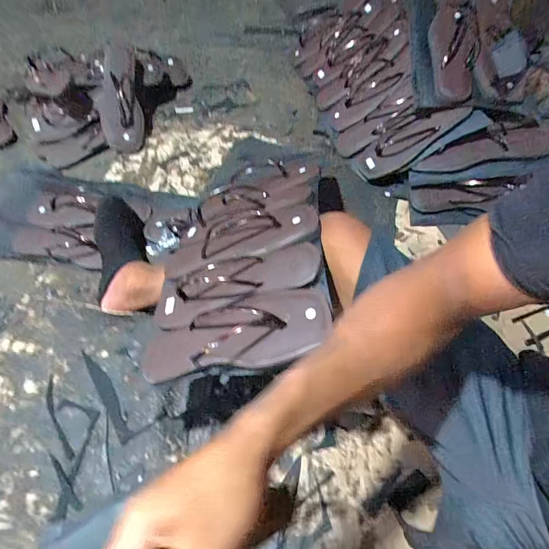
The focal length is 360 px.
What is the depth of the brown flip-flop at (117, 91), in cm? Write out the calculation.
Edges: (109, 45), (127, 154)
True size ≈ 27.3 cm
Size in pixels = √((127 − 109)² + (154 − 45)²) = 110 px
Distance from the camera = focal length × true size ÷ size in pixels = 360 × 27.3 ÷ 110 = 89.3 cm
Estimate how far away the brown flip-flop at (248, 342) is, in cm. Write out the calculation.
Edges: (143, 353), (333, 321)
True size ≈ 23.5 cm
Size in pixels = √((333 − 143)² + (353 − 321)²) = 193 px
Distance from the camera = focal length × true size ÷ size in pixels = 360 × 23.5 ÷ 193 = 43.8 cm
